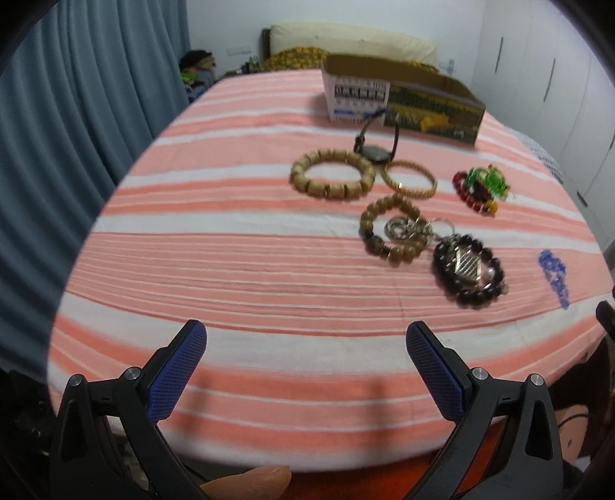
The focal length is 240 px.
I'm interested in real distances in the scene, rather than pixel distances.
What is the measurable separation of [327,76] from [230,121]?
159 millimetres

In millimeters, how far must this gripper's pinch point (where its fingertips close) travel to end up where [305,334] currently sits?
11

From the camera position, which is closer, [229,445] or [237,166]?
[229,445]

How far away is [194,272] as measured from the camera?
0.514 feet

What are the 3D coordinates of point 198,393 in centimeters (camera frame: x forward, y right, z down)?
(10.8, -6.1, 7.9)

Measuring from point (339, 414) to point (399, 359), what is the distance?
1.84 inches

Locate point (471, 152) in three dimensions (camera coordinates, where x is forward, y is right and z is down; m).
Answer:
(0.270, 0.251, -0.155)

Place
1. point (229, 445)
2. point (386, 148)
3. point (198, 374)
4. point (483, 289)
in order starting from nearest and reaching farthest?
1. point (229, 445)
2. point (198, 374)
3. point (483, 289)
4. point (386, 148)

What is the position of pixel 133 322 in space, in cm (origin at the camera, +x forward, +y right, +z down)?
(13.1, -12.2, 4.8)

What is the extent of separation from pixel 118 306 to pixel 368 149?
0.283 m

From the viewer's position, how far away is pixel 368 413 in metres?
0.103

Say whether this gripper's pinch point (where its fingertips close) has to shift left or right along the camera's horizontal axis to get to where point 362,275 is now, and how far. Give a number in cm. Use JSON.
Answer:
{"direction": "right", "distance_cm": 3.8}

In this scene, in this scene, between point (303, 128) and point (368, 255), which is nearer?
point (368, 255)

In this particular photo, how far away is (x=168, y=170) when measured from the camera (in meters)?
0.238

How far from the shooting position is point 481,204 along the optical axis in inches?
7.69

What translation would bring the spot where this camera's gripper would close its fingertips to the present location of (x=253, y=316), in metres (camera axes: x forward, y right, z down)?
(0.008, -0.031, 0.002)

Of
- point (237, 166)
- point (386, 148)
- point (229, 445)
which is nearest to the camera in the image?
point (229, 445)

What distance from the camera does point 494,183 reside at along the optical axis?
8.61 inches

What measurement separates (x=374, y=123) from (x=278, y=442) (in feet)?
1.183

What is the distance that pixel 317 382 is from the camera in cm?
11.5

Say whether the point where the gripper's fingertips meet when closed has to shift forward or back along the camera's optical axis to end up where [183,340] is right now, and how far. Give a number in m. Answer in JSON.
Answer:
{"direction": "back", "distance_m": 0.049}

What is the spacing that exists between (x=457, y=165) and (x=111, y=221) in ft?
1.369

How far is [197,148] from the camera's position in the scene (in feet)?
0.862

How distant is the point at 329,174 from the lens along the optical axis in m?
0.220

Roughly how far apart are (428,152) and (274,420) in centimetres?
32.0

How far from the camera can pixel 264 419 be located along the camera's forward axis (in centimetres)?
10.3
